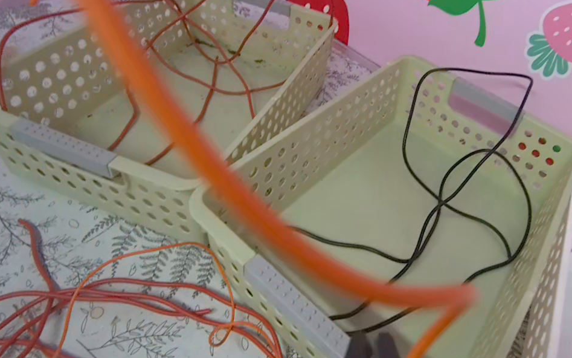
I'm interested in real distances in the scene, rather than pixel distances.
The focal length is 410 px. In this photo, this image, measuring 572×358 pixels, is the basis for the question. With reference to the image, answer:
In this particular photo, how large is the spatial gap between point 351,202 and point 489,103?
6.82 inches

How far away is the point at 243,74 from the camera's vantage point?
53.1cm

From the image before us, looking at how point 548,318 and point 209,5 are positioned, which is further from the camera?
point 209,5

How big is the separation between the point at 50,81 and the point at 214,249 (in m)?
0.229

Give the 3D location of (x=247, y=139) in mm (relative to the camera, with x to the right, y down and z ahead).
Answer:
(-28, -31, 336)

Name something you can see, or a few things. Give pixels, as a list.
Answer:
- red-brown cable (213, 81)
- orange cable (195, 139)
- black cable (432, 214)

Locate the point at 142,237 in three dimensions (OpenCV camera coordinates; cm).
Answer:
(-11.1, 4.2, 37.3)

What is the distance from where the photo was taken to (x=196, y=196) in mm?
291

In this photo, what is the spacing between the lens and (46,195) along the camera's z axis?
0.404m

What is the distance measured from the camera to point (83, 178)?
359 mm

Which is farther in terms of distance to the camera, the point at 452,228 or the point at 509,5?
the point at 509,5

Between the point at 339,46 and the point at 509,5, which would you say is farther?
the point at 339,46

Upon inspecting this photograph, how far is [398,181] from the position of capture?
413 mm

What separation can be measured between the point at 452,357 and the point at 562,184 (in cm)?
16.6

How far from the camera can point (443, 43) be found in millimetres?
494

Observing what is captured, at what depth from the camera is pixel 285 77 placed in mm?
528

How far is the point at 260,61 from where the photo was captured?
0.553 metres

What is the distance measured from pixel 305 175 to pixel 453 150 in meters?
0.180
